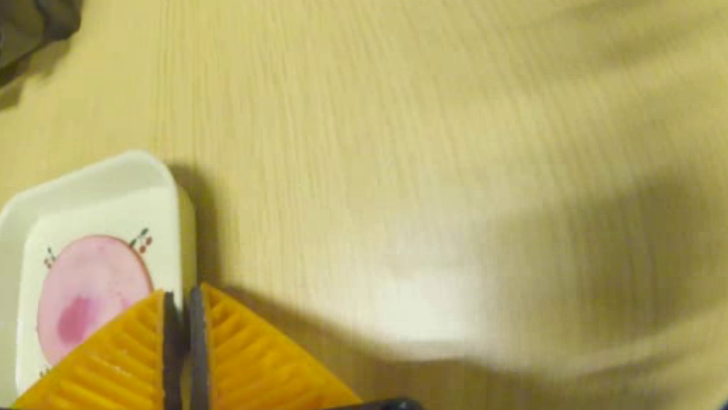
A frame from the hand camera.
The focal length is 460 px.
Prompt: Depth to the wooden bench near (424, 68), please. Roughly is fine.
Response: The distance from the camera to the wooden bench near (424, 68) is 15 cm.

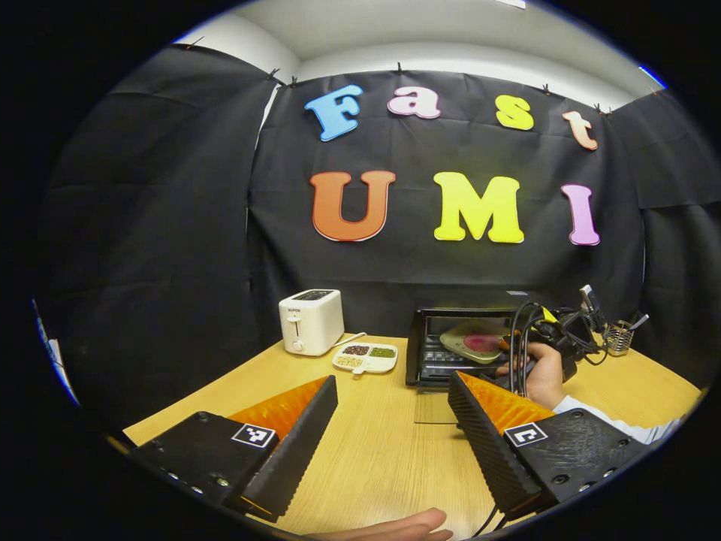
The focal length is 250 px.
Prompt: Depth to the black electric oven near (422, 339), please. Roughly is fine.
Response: The distance from the camera to the black electric oven near (422, 339) is 43 cm.

